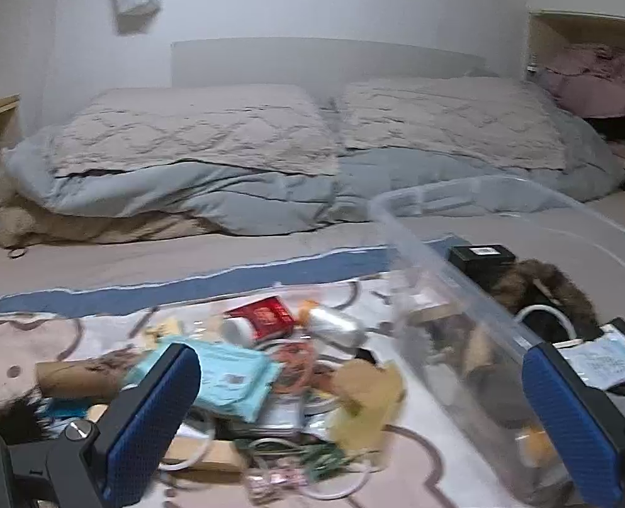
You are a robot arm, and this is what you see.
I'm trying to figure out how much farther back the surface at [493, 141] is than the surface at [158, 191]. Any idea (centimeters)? The surface at [493, 141] sits 19.1 centimetres further back.
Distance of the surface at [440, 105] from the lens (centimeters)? About 97.1 centimetres from the camera.
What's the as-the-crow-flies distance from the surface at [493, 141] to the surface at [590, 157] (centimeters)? 36.4 centimetres or so.
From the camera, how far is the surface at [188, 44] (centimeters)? The depth is 103.2 centimetres.
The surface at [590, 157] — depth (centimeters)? Maybe 94.5 centimetres.
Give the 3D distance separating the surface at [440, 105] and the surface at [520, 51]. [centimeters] It comes to 77.4 centimetres.
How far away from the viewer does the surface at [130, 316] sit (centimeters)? Its depth is about 53.6 centimetres.
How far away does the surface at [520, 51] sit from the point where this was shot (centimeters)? The surface at [520, 51] sits about 131.5 centimetres away.
